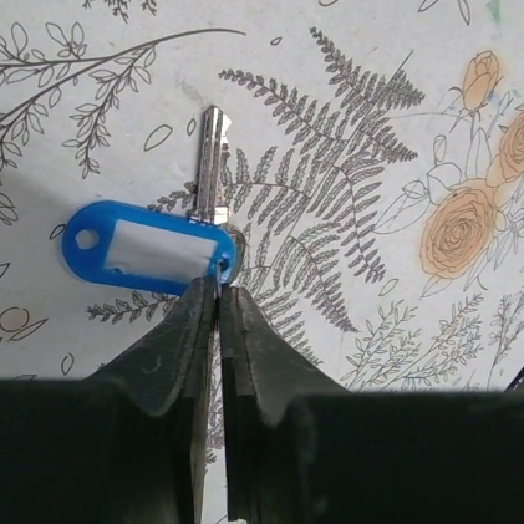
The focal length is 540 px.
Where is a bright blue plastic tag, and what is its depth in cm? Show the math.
Pixel: (169, 249)
Endpoints: (141, 289), (156, 212)
Size in pixels = √((156 - 141)² + (289 - 212)²) = 78 px
Real size ≈ 2.2 cm
Distance = focal length · real size / size in pixels = 540 · 2.2 / 78 = 15.2 cm
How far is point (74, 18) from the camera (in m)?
0.114
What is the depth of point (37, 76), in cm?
11.5
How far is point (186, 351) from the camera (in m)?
0.093
